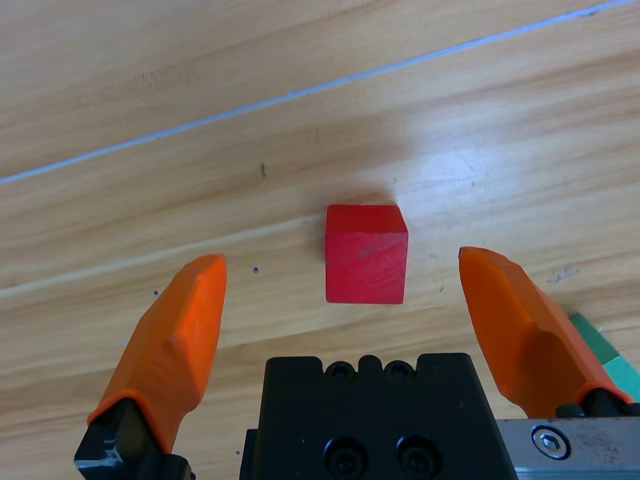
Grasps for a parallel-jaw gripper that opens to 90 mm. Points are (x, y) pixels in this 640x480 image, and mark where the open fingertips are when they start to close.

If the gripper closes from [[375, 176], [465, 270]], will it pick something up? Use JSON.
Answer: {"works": false, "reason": "slips"}

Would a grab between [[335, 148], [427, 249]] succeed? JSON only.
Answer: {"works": false, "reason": "slips"}

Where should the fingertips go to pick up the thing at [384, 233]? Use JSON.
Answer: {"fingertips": [[309, 244], [417, 243]]}

